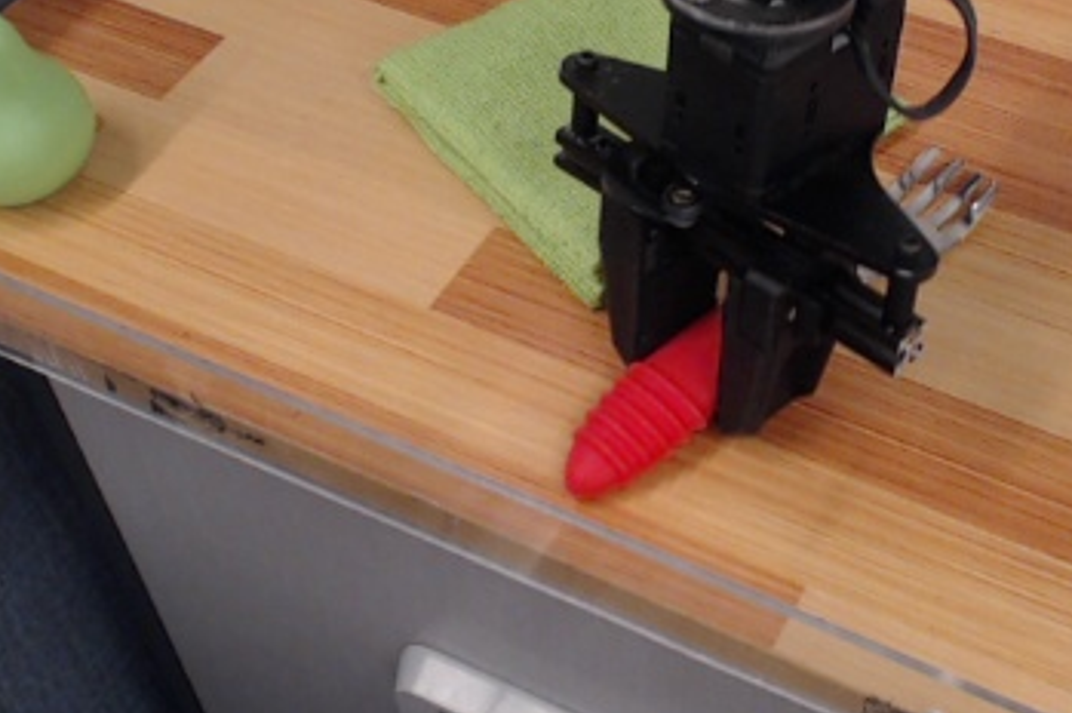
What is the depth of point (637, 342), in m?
0.43
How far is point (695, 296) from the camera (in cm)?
44.3
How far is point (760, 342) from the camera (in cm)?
39.9
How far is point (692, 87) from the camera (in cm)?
38.4
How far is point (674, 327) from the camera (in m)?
0.44
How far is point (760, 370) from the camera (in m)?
0.40
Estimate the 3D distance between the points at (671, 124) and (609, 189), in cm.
2.8
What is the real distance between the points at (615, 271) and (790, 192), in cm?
5.5
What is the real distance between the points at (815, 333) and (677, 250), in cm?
4.2
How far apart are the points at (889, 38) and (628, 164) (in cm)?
6.6
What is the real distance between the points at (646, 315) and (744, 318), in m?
0.04
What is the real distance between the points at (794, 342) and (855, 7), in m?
0.07
